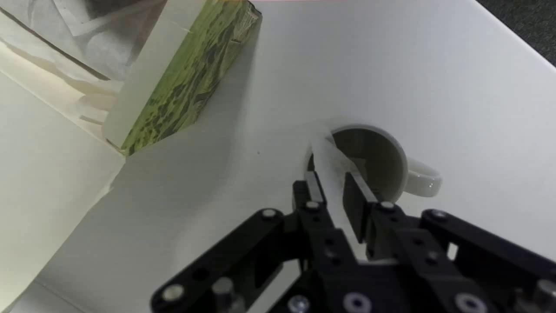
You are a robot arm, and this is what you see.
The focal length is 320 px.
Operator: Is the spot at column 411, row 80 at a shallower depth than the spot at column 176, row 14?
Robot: no
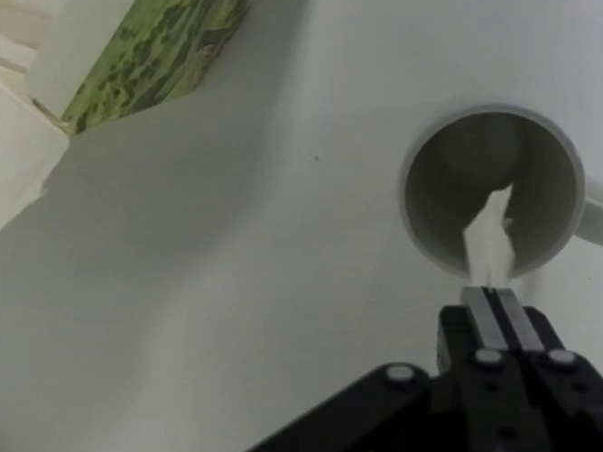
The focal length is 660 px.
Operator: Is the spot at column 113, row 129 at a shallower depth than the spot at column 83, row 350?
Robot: yes
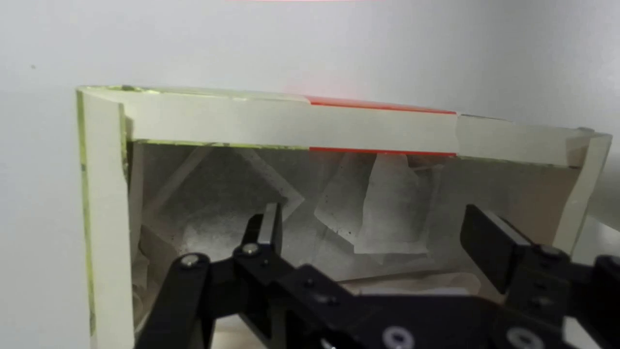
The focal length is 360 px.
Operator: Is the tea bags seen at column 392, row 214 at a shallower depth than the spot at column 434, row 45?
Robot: yes
